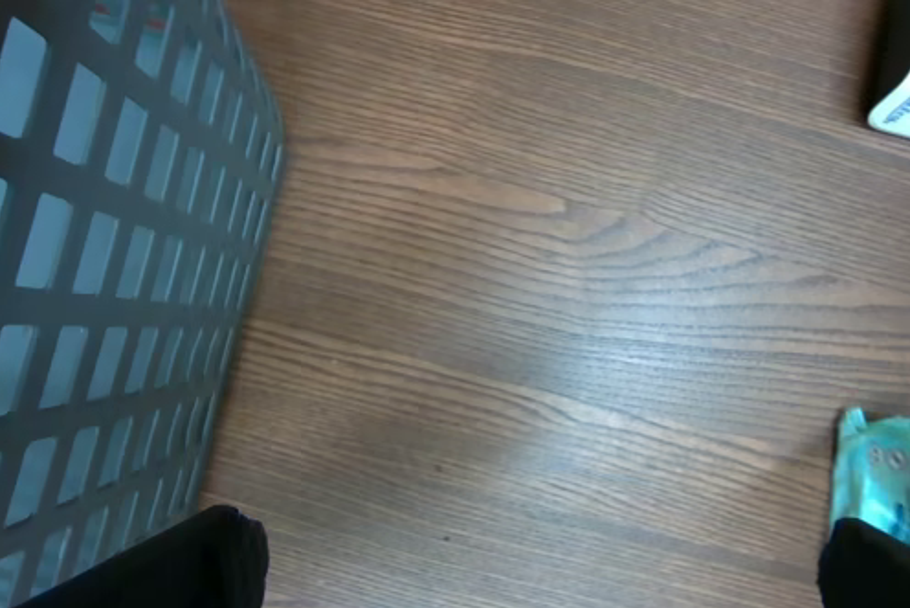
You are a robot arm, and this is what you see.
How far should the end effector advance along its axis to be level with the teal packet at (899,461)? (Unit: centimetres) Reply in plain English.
Roughly 22.8 cm ahead of the tips.
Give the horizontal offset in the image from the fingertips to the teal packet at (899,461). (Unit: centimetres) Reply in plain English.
Looks like 22.7 cm to the right.
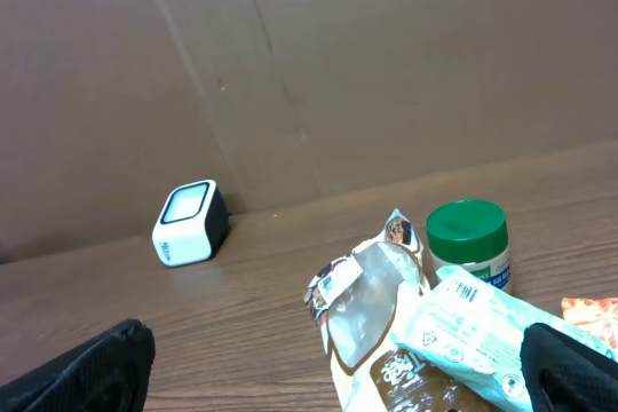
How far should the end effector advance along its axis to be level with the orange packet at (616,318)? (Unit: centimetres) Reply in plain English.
Roughly 12.9 cm ahead of the tips.
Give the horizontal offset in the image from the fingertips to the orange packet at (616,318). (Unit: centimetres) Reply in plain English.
Looks like 18.8 cm to the right.
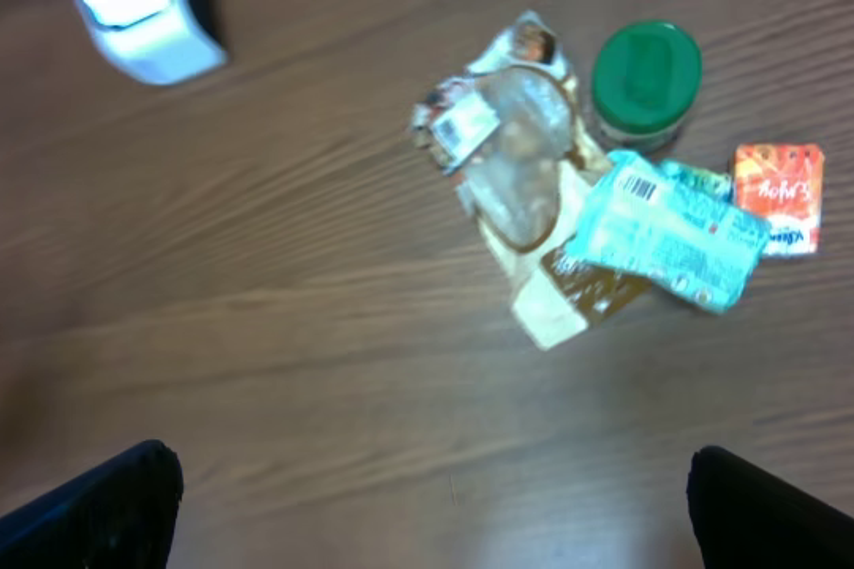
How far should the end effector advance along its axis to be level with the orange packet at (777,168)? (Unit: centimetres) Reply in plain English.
Roughly 27.8 cm ahead of the tips.
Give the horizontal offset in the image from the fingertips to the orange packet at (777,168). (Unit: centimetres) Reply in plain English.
Looks like 22.5 cm to the right.
